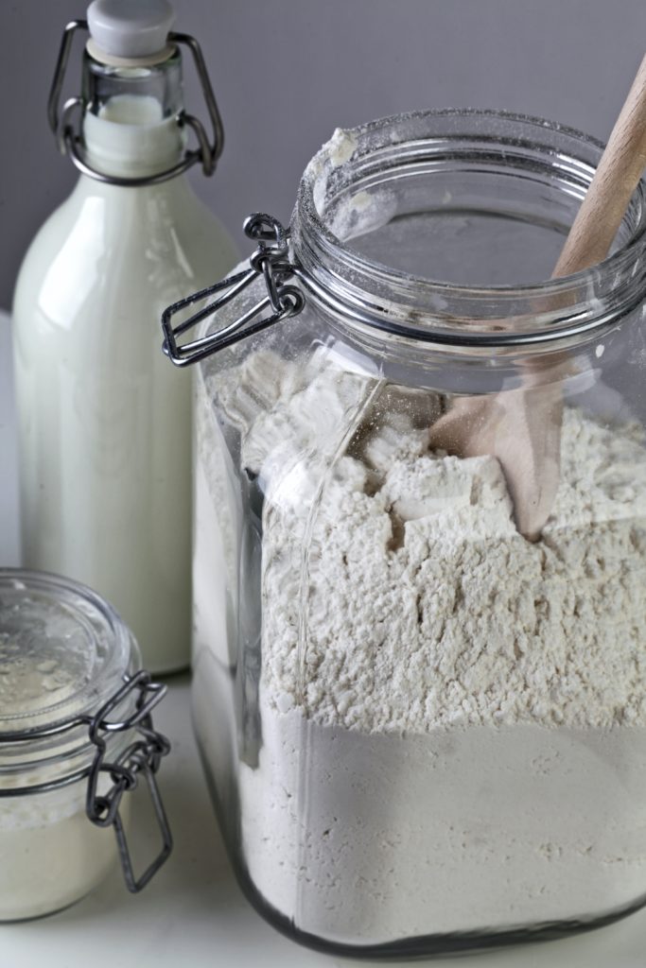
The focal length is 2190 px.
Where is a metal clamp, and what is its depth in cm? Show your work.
Location: (130, 769)
Endpoints: (130, 890), (137, 673)
Apparent size = √((137 − 130)² + (890 − 673)²) = 217 px
Actual size ≈ 7.0 cm
Depth = focal length × actual size ÷ apparent size = 2190 × 7.0 ÷ 217 = 70.6 cm
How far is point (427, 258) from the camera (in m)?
0.729
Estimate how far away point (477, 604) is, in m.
0.626
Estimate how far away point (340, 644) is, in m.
0.634
